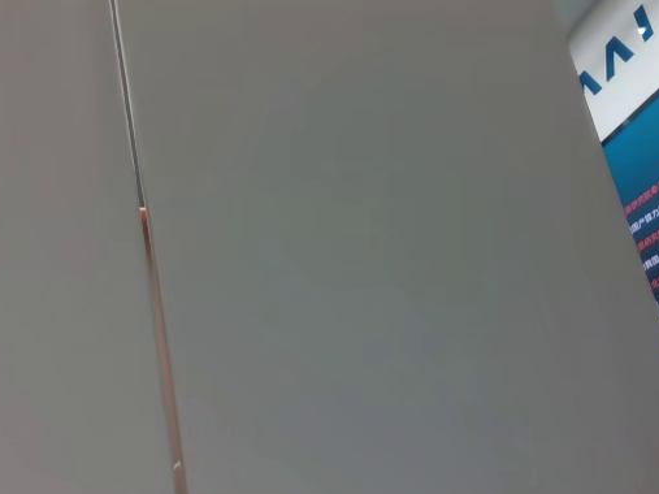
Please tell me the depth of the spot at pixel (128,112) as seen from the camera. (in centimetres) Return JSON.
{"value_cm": 49.7}

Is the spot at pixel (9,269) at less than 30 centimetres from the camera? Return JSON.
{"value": false}

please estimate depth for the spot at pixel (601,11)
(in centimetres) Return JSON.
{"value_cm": 683.2}

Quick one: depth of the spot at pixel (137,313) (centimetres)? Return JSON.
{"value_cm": 46.4}

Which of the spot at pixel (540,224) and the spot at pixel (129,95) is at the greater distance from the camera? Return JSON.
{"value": "spot at pixel (540,224)"}

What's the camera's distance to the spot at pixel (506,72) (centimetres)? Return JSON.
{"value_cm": 62.9}

